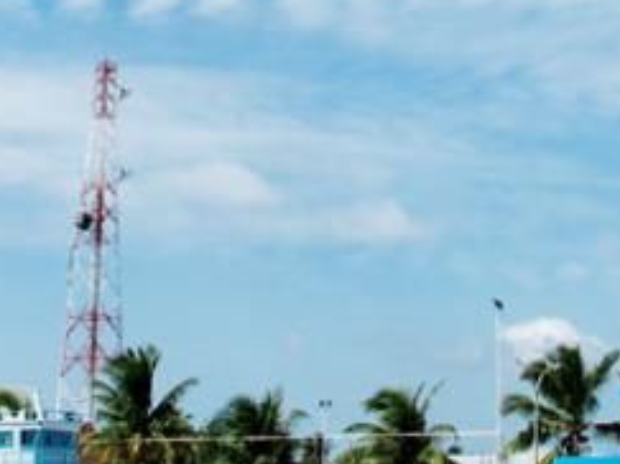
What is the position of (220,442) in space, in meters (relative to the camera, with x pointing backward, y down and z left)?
(-47.25, 7.15, 2.97)

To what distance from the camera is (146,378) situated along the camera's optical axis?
4943cm

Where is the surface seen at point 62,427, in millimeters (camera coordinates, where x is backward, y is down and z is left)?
(-42925, 5953, 7453)

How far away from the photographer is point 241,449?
47.1 metres

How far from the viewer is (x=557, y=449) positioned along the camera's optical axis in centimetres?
4310

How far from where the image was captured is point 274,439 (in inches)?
1766

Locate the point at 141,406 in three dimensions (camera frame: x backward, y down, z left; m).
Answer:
(-49.36, 6.17, 5.85)

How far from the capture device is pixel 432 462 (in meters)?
45.0

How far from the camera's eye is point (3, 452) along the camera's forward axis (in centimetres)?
4257

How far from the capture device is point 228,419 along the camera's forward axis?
48168mm

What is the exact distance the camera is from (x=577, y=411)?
4371 cm

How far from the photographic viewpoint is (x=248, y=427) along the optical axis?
1875 inches
